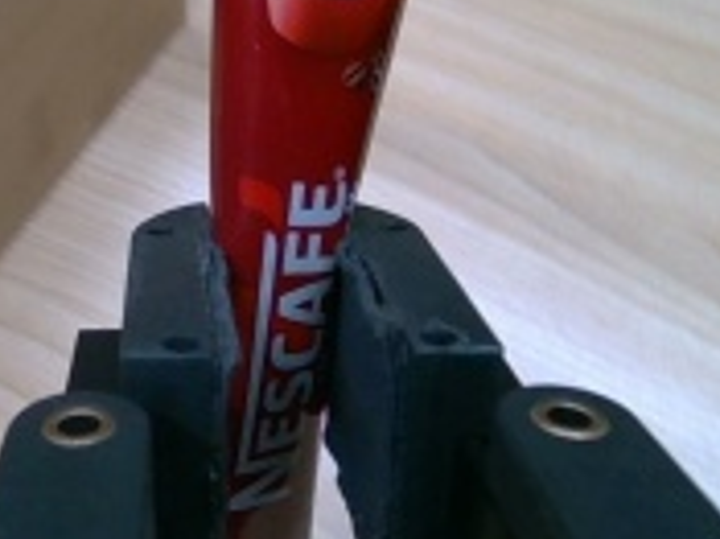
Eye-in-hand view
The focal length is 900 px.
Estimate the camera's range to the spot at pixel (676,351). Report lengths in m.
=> Around 0.231 m
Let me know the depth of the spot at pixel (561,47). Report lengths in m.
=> Around 0.277 m
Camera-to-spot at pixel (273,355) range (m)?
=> Around 0.090 m
